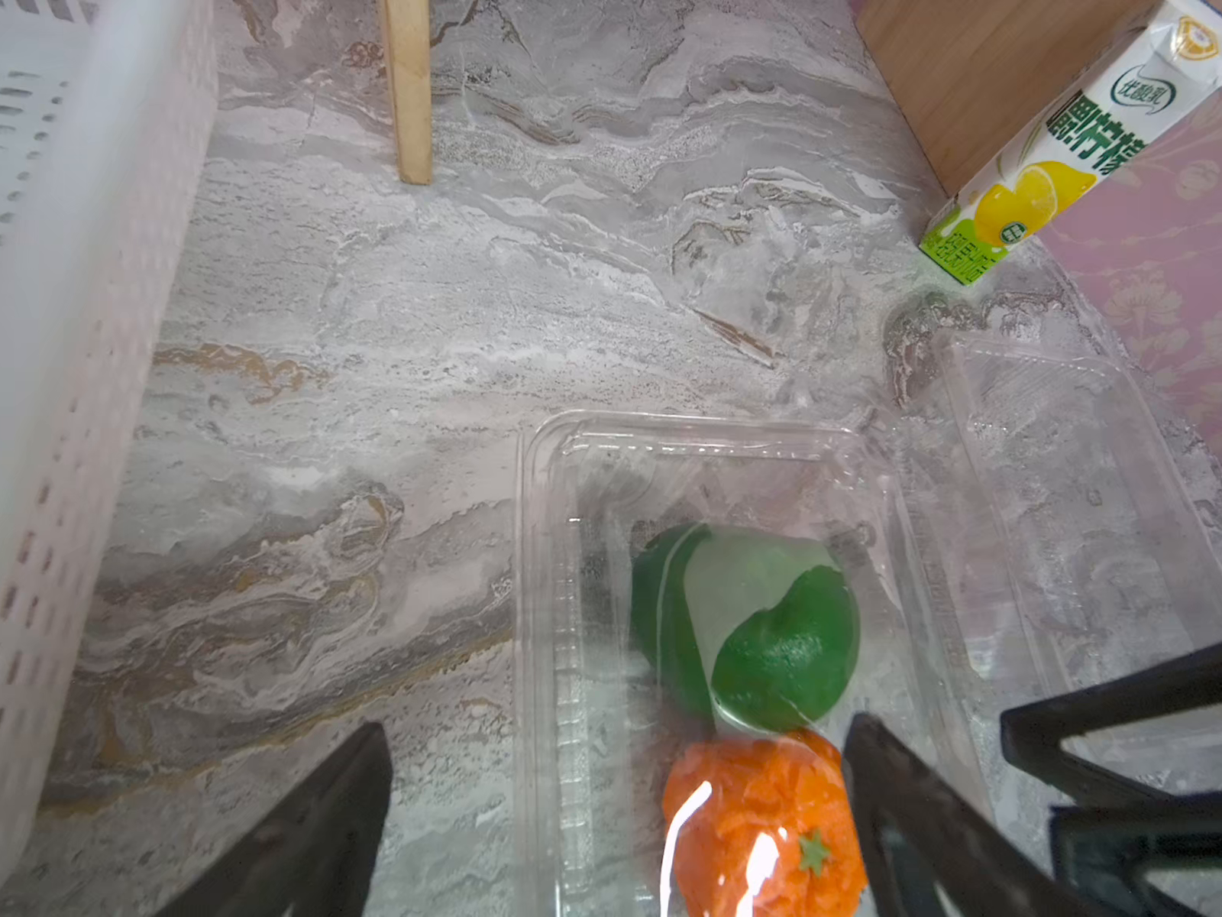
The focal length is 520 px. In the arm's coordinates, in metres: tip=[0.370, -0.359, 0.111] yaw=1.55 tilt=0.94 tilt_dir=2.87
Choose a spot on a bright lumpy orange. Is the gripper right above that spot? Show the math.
Bright lumpy orange: at (775, 781)
Spot straight below the gripper: (533, 724)
Gap right in the image ≈ 0.060 m
Gap up in the image ≈ -0.013 m
Image right, in the arm's axes = (cos(yaw), sin(yaw)) = (cos(1.55), sin(1.55)) = (0.021, 1.000)
Image up, in the arm's axes = (-sin(yaw), cos(yaw)) = (-1.000, 0.021)
Move = gap right × image right + gap up × image up = 0.060 × (0.021, 1.000) + (-0.013) × (-1.000, 0.021) = (0.014, 0.060) m
Target = tip + move = (0.370, -0.359) + (0.014, 0.060) = (0.384, -0.299) m
Length of the move = √(0.014² + 0.060²) = 0.062 m
Lined up (within 0.02 m)? 0.062 ≥ 0.02, so no
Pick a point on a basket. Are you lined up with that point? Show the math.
Basket: at (93, 135)
Spot straight below the gripper: (533, 724)
Gap right in the image ≈ -0.108 m
Gap up in the image ≈ 0.099 m
Image right, in the arm's axes = (cos(yaw), sin(yaw)) = (cos(1.55), sin(1.55)) = (0.021, 1.000)
Image up, in the arm's axes = (-sin(yaw), cos(yaw)) = (-1.000, 0.021)
Move = gap right × image right + gap up × image up = -0.108 × (0.021, 1.000) + 0.099 × (-1.000, 0.021) = (-0.101, -0.106) m
Target = tip + move = (0.370, -0.359) + (-0.101, -0.106) = (0.269, -0.465) m
Length of the move = √((-0.101)² + (-0.106)²) = 0.146 m
Lined up (within 0.02 m)? 0.146 ≥ 0.02, so no
